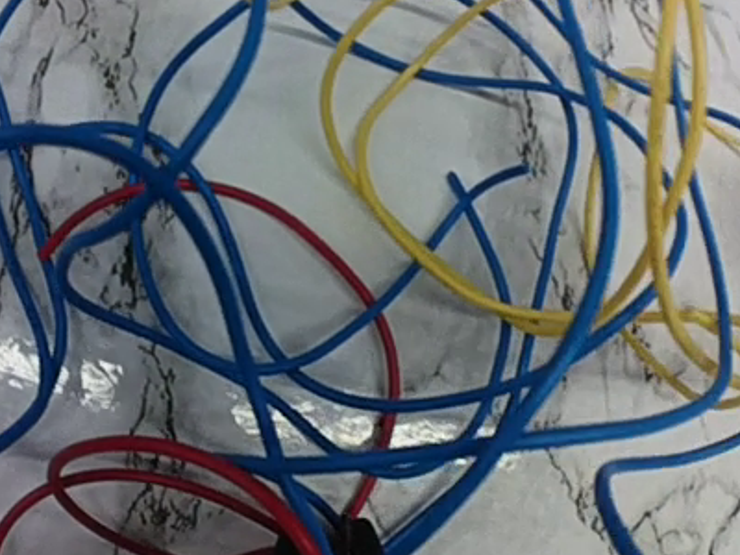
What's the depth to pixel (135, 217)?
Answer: ~10 cm
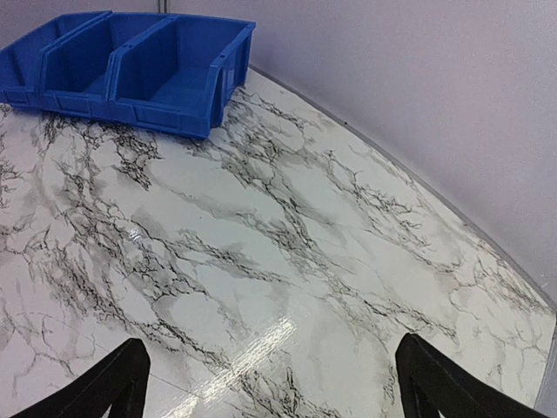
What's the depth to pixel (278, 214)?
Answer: ~35 cm
